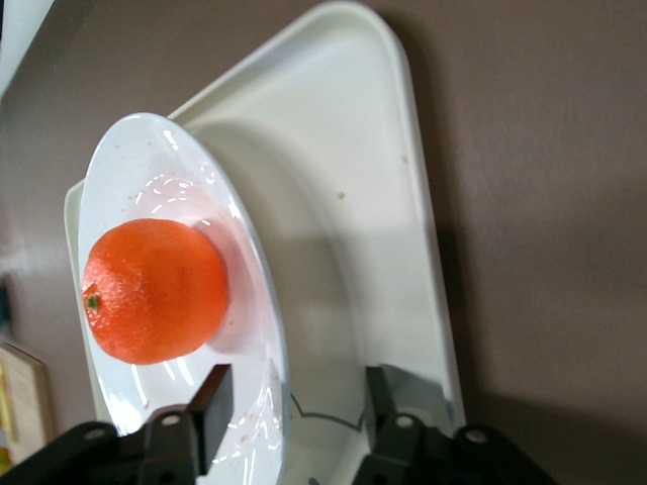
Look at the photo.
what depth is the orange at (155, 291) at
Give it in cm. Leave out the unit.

17.2

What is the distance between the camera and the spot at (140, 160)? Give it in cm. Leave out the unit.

20.9

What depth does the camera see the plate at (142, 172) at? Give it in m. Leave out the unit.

0.214

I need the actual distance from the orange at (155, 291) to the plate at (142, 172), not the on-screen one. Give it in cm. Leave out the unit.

7.8

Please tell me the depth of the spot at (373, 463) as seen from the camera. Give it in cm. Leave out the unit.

9.0

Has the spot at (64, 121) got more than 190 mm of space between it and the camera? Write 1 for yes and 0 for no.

1

